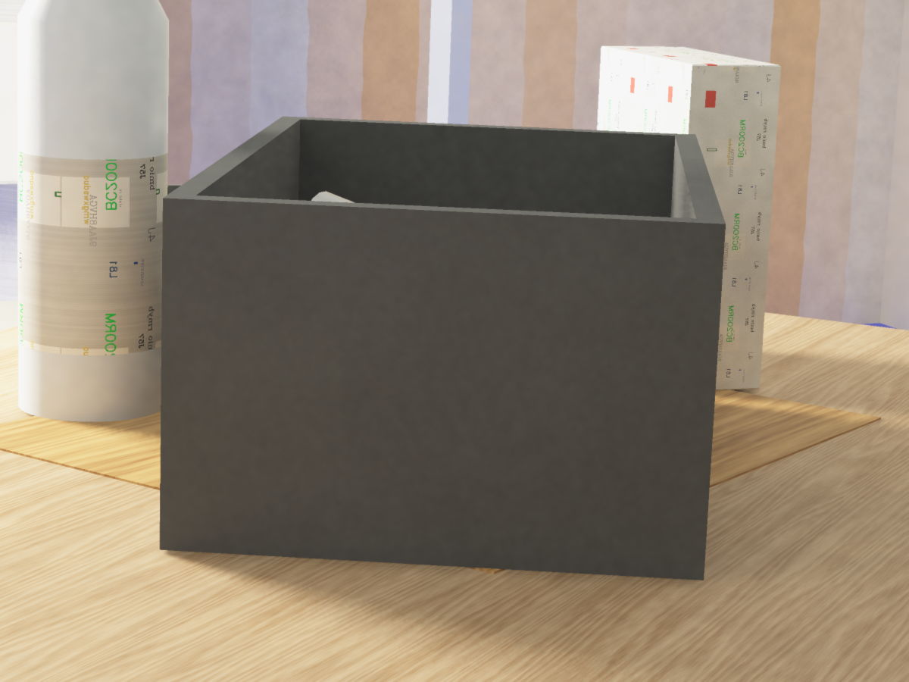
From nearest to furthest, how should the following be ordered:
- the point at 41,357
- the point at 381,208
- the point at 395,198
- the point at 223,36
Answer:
the point at 381,208 → the point at 41,357 → the point at 395,198 → the point at 223,36

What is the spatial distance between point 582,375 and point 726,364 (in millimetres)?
430

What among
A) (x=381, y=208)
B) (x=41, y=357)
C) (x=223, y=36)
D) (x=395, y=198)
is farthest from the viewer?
(x=223, y=36)

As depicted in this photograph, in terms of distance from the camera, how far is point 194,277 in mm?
1032

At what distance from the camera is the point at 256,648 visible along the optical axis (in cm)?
93.4

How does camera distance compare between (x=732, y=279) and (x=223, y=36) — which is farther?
(x=223, y=36)

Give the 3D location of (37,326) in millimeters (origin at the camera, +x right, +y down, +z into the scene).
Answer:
(-245, -9, 1299)

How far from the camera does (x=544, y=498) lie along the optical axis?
1.042m

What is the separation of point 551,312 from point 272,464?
151 mm

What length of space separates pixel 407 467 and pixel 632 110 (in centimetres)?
50.7

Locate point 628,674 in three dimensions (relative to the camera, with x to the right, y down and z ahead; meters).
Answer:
(0.072, 0.139, 0.919)

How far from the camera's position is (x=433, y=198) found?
1388 millimetres

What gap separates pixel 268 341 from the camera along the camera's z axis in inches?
40.79

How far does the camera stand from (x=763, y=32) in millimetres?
5339

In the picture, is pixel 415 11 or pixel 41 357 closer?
pixel 41 357

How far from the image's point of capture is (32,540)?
1.072 meters

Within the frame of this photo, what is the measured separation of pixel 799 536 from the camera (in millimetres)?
1126

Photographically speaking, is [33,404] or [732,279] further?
[732,279]

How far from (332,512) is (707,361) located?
0.191 metres

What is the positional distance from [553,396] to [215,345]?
16.0 cm

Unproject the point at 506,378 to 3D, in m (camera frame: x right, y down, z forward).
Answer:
(0.024, 0.017, 1.032)

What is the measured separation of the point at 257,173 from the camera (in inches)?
48.06

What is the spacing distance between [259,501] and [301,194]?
381 millimetres
